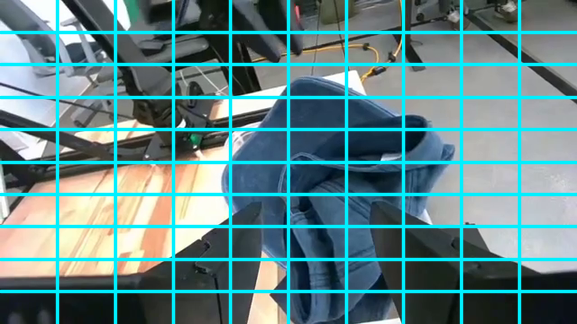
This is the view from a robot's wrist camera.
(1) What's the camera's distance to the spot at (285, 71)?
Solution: Roughly 2.54 m.
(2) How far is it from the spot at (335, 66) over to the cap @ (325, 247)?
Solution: 2.40 m or so.
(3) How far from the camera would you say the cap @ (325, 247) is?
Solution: Its depth is about 0.24 m.
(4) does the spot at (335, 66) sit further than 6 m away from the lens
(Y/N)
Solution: N
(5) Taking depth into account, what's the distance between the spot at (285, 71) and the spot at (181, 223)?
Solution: Looks like 2.24 m.
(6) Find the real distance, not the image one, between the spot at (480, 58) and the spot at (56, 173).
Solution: Straight line: 2.50 m.
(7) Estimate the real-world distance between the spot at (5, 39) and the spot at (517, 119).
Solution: roughly 3.77 m
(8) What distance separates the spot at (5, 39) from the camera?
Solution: Depth: 2.38 m.
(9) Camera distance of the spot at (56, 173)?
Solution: Depth: 0.67 m.
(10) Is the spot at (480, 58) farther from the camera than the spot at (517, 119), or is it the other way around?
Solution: The spot at (480, 58).
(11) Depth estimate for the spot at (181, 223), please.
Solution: Estimated at 0.48 m.
